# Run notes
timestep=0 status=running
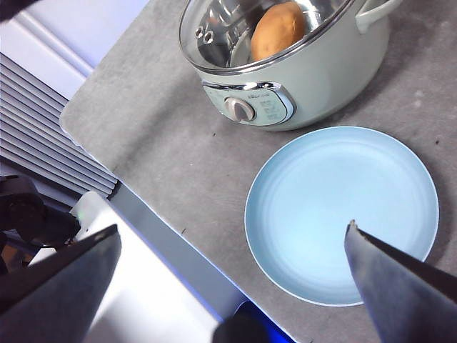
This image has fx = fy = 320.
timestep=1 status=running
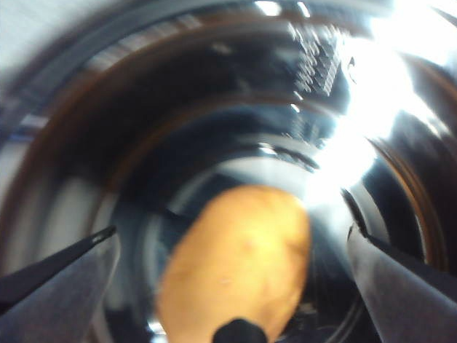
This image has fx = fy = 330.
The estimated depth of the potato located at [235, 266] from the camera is 0.13 m.
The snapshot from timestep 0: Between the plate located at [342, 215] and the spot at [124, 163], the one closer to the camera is the plate located at [342, 215].
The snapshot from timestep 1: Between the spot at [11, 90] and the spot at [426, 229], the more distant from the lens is the spot at [426, 229].
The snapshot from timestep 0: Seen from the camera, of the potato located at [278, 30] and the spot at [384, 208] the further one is the potato located at [278, 30].
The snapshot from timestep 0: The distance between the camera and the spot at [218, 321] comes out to 0.41 m.
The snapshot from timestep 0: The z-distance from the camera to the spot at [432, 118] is 0.36 m.
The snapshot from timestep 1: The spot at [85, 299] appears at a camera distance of 0.11 m.
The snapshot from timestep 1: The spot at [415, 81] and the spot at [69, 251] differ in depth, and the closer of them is the spot at [69, 251].
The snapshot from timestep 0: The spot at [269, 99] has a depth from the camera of 0.36 m.
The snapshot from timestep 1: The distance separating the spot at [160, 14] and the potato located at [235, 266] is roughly 0.11 m.
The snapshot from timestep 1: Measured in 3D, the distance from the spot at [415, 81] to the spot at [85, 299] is 0.14 m.
